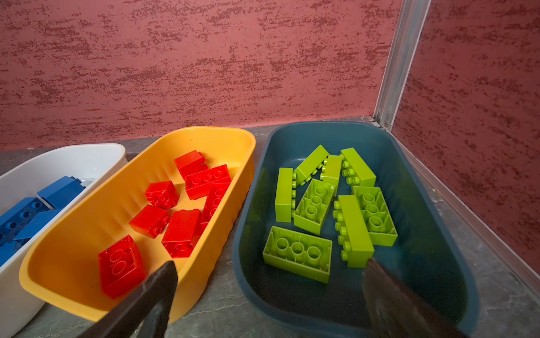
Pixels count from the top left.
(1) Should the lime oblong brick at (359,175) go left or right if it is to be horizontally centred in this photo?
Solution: left
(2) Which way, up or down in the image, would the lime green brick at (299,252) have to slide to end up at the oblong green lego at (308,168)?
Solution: up
